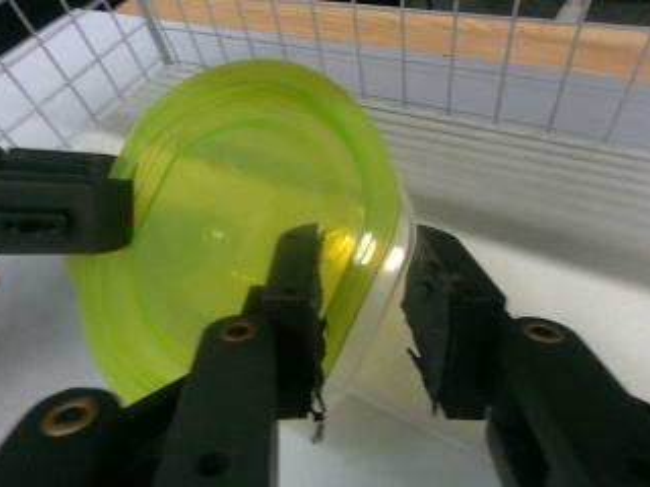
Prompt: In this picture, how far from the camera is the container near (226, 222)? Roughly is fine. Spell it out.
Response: Five inches

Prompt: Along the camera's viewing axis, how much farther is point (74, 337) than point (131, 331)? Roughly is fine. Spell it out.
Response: Three inches

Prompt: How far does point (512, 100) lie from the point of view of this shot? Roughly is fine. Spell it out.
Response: Nine inches

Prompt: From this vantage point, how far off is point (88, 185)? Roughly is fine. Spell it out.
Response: Four inches

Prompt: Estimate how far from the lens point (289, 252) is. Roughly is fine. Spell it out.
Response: Four inches

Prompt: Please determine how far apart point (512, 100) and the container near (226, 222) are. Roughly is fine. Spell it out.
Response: Eight inches

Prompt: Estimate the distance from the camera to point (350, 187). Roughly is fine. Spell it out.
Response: Four inches

